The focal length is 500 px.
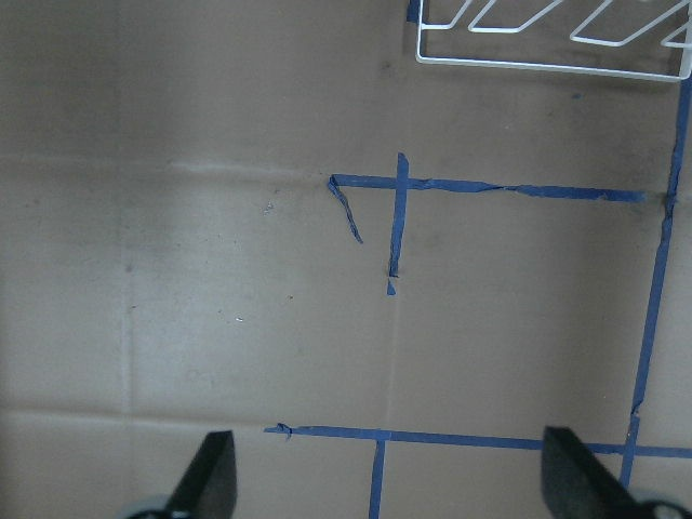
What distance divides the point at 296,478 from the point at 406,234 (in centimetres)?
26.3

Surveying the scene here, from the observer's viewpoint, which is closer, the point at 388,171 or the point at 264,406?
the point at 388,171

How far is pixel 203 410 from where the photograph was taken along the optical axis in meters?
0.486

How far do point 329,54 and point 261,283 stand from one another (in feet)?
0.692

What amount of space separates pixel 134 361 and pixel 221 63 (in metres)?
0.286

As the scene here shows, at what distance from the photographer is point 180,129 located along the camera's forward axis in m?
0.443

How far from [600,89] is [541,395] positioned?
0.281 metres

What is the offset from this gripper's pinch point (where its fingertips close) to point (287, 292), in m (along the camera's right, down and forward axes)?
(-0.068, -0.027, 0.305)

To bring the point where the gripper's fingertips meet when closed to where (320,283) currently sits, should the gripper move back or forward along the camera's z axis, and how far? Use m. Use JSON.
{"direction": "forward", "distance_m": 0.303}

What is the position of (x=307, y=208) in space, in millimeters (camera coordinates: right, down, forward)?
(-37, -46, 452)

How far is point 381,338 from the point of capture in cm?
47.0

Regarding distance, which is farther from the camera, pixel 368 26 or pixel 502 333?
pixel 502 333

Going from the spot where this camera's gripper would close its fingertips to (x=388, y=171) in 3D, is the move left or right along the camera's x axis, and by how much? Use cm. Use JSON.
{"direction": "right", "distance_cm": 2.4}

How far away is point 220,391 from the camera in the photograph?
48.2cm

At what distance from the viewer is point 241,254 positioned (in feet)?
1.510

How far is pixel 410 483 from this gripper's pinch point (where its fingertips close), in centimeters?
37.5

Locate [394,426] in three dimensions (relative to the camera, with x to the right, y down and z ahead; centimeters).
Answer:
(4.4, 16.1, 48.4)

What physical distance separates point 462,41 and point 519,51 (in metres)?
0.049

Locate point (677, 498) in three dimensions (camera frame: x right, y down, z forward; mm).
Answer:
(324, 236, 491)

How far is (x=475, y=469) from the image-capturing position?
19.29 inches

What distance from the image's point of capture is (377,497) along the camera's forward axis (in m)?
0.497

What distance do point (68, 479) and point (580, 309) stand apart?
52.5 cm

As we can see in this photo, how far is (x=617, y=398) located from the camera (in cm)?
47.5

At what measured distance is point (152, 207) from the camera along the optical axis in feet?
1.491
